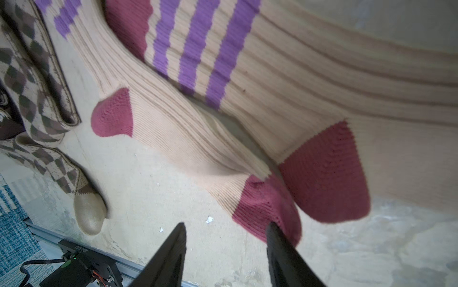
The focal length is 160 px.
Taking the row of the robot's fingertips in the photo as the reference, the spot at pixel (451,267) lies below it.
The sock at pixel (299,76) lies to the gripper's right.
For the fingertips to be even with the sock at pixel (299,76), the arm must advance 3 centimeters.
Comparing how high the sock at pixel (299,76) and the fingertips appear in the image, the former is higher.
